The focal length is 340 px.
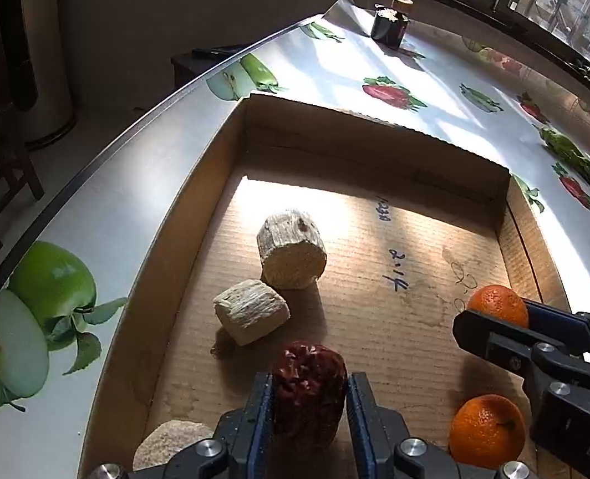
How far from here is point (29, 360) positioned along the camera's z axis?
0.357 ft

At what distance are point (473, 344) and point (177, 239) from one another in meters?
0.14

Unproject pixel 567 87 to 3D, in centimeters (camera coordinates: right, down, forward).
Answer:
(102.3, -64.8, 90.9)

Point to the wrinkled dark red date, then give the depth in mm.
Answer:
[310,399], 102 mm

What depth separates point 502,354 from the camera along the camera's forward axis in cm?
10.6

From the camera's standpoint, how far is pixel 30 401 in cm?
10.1

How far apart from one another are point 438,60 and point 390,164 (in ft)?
1.48

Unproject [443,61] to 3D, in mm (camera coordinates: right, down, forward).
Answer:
(266, -343, 529)

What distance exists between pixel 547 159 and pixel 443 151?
27.4 cm

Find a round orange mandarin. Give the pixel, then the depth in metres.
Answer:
(499, 305), 0.131 metres

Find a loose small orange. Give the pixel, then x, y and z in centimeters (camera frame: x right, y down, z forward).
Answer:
[486, 431], at (7.4, 7.1, 10.0)

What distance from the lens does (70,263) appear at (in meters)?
0.14

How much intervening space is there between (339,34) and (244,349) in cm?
52.9

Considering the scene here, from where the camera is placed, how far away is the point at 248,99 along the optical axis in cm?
21.4

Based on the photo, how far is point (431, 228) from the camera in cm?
20.7

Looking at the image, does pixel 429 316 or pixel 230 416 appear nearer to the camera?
pixel 230 416

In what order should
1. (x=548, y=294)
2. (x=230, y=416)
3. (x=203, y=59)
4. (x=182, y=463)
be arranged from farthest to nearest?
1. (x=203, y=59)
2. (x=548, y=294)
3. (x=230, y=416)
4. (x=182, y=463)

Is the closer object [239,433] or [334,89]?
[239,433]

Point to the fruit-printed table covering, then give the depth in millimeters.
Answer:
[136, 230], 167 millimeters

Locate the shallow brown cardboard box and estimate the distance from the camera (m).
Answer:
[369,153], 0.229 m

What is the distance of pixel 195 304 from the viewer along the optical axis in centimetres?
14.9

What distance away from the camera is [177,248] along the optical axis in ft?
0.47
